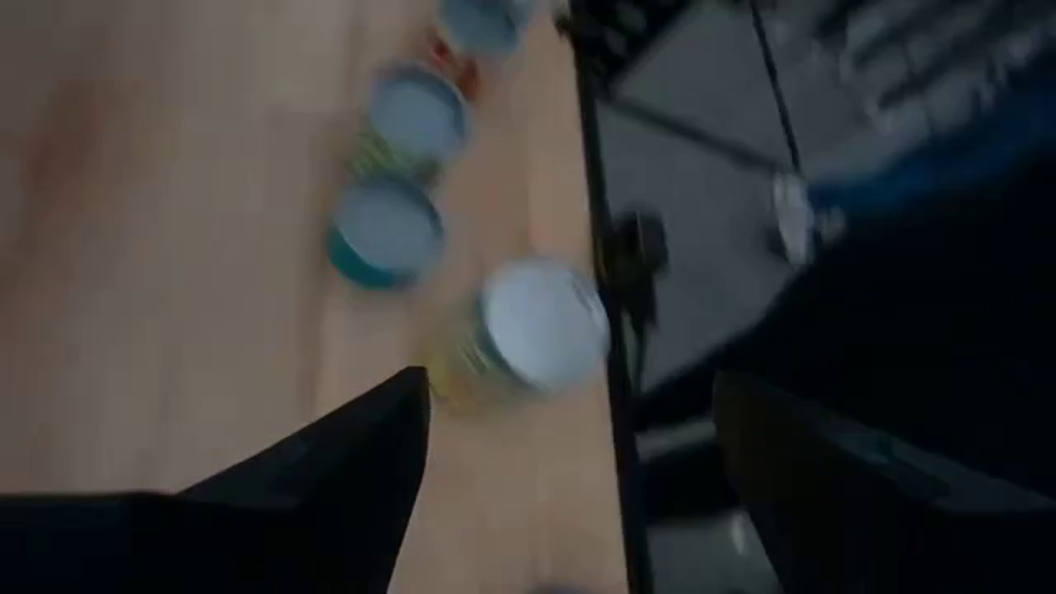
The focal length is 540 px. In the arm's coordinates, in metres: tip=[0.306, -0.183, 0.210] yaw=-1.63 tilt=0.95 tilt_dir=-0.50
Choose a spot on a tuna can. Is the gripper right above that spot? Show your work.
Tuna can: pixel (525, 344)
Where the gripper would land: (345, 502)
Error right in the picture ≈ 0.049 m
Error up in the picture ≈ 0.063 m
Picture right, in the arm's axes = (cos(yaw), sin(yaw)) = (cos(-1.63), sin(-1.63)) = (-0.059, -0.998)
Picture up, in the arm's axes = (-sin(yaw), cos(yaw)) = (0.998, -0.059)
Move = error right * picture right + error up * picture up = 0.049 * (-0.059, -0.998) + 0.063 * (0.998, -0.059) = (0.060, -0.053) m
New position = tip + move = (0.306, -0.183) + (0.060, -0.053) = (0.366, -0.236) m
Distance to move = sqrt(0.060^2 + (-0.053)^2) = 0.080 m
Lined up (within 0.02 m)? 0.080 >= 0.02, so no
